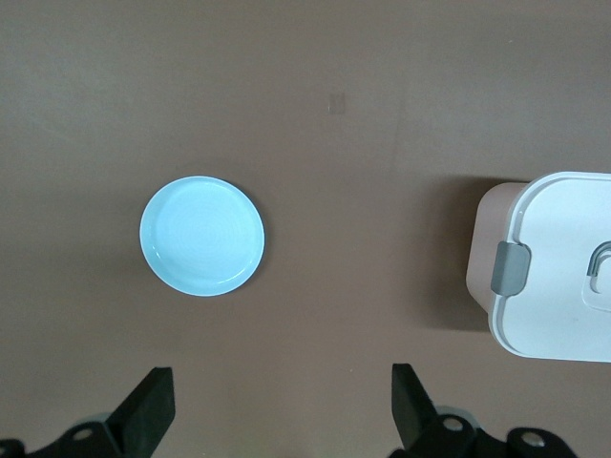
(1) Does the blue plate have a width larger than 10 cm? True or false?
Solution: true
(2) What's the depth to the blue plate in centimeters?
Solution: roughly 56.9 cm
